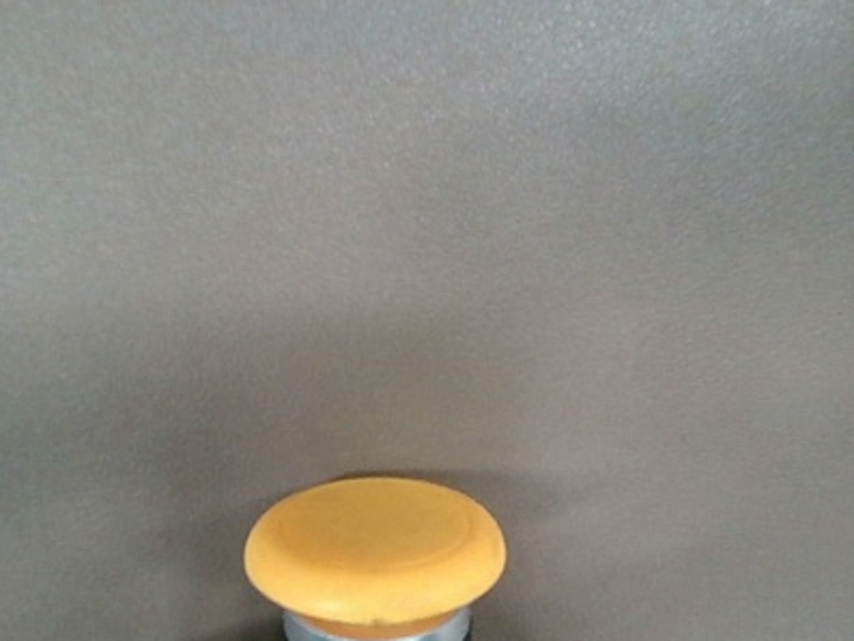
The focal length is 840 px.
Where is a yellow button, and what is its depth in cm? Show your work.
Pixel: (373, 549)
Edges: (246, 552), (504, 552)
Size in pixels = 504 - 246 = 258 px
Actual size ~ 3.7 cm
Distance from the camera = focal length * actual size / size in pixels = 840 * 3.7 / 258 = 12.0 cm
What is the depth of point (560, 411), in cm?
14.0
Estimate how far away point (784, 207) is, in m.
0.134
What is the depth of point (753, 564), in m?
0.150
